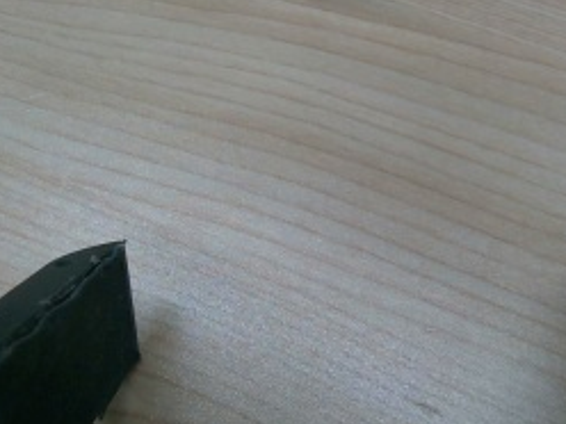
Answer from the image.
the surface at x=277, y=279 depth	11.8 centimetres
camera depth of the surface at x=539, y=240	11.6 centimetres
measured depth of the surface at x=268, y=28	15.4 centimetres
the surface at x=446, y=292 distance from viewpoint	11.3 centimetres
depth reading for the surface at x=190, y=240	12.4 centimetres
